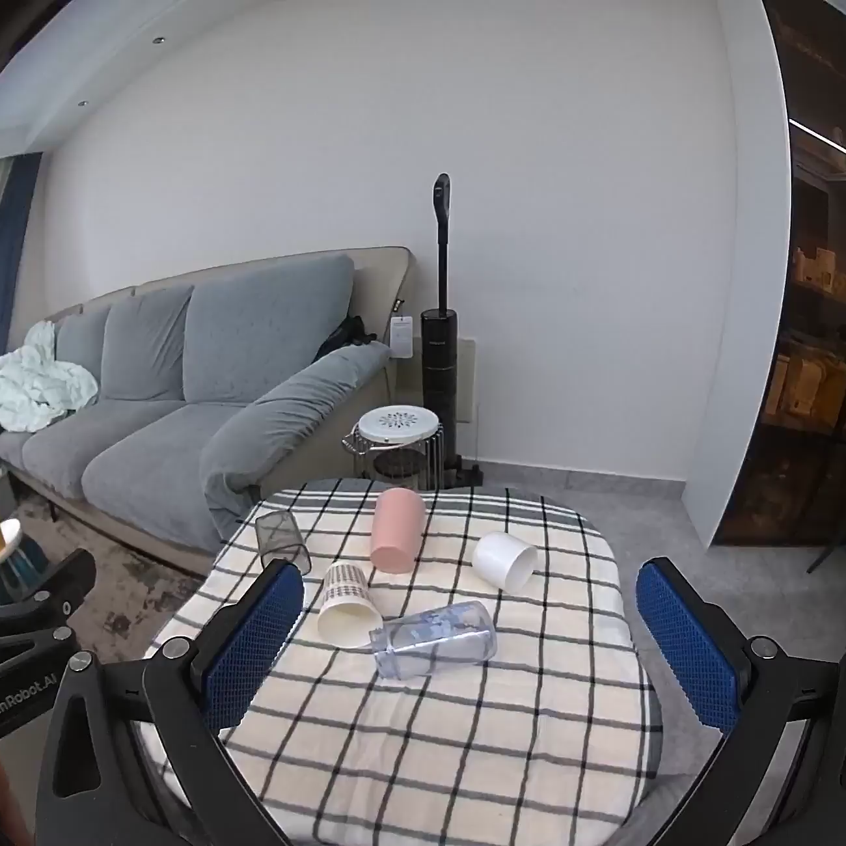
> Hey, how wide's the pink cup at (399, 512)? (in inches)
2.7 in
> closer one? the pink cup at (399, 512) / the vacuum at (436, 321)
the pink cup
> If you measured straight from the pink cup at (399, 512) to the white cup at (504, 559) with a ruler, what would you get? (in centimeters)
16.3 cm
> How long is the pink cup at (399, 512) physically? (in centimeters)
12.5 cm
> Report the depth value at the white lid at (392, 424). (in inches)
34.8 in
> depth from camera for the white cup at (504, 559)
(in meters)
0.483 m
